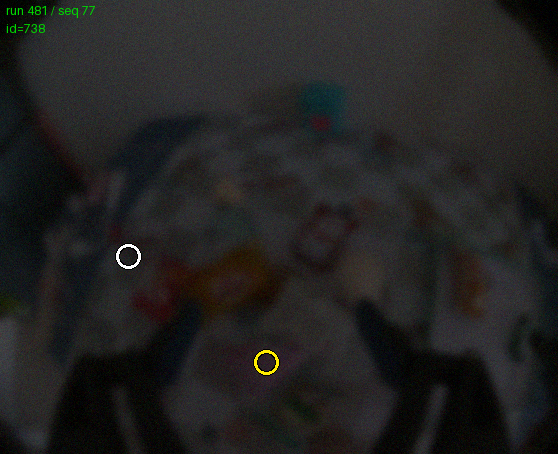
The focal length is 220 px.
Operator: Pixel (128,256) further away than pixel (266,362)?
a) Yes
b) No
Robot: a
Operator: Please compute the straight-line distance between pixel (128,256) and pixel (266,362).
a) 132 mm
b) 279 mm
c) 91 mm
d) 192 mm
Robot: b
